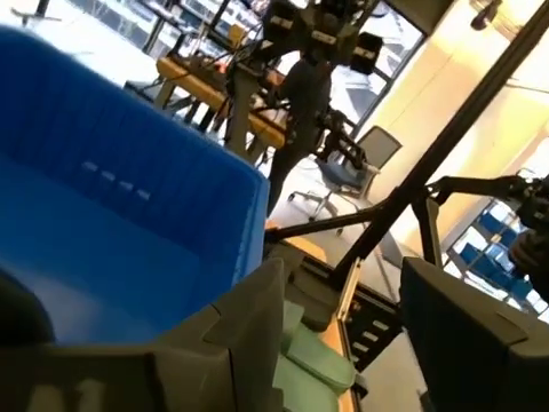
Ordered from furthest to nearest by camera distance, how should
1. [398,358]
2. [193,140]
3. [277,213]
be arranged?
1. [277,213]
2. [398,358]
3. [193,140]

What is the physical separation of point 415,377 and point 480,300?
9.115ft

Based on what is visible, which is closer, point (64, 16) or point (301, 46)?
point (301, 46)

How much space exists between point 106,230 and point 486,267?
4728 millimetres

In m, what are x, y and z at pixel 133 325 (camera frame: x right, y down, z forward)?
(-0.185, 0.158, 0.505)

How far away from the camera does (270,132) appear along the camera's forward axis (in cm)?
207.1

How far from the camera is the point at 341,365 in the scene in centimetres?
63.0

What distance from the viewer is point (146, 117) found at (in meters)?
0.612

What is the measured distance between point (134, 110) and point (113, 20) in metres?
4.801

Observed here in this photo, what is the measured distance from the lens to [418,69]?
4.352 meters

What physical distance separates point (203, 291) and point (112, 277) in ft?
0.475

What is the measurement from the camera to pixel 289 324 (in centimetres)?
59.6

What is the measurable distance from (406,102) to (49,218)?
14.821 feet

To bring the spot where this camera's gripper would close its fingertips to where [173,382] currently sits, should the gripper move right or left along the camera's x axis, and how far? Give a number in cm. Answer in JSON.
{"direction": "left", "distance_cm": 3.1}

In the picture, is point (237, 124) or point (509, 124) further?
point (509, 124)

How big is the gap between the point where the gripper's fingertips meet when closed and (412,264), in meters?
0.021

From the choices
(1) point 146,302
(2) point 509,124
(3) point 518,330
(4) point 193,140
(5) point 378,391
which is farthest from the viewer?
(2) point 509,124

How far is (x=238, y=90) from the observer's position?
0.896m

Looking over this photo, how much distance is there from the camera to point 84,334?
0.459m

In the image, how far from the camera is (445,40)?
420.2cm

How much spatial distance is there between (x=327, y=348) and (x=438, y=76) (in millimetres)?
4445

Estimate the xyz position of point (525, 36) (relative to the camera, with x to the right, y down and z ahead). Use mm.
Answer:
(482, -327, 664)

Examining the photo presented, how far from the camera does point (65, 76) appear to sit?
23.22 inches

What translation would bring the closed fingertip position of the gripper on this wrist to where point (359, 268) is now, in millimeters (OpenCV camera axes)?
(186, 131, 772)

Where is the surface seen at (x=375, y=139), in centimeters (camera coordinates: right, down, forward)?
(102.2, -67.3, 365.4)

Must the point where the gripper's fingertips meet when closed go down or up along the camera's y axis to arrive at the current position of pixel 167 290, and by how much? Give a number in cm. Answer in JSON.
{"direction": "down", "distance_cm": 11.0}

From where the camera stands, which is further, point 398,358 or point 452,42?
point 452,42
